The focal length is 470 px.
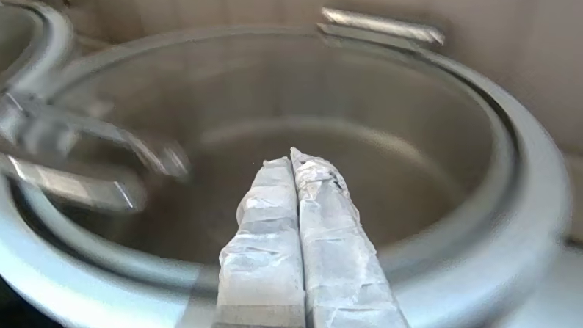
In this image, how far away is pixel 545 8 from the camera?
382 mm

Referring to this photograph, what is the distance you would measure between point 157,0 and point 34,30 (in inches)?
5.98

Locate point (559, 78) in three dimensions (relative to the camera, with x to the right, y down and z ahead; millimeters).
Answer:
(220, -70, 406)

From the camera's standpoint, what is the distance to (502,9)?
1.305ft

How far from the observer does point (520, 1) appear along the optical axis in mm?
388

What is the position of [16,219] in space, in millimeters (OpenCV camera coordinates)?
(-124, 25, 202)

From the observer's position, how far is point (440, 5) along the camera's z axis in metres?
0.420

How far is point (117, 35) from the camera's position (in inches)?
26.77

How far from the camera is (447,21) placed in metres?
0.425

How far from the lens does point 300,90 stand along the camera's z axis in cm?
40.0

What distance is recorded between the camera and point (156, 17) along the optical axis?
0.615 metres

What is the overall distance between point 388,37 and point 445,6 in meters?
0.056

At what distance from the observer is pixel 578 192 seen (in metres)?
0.414

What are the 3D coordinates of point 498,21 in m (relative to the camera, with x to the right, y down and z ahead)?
(0.169, -0.116, 0.406)
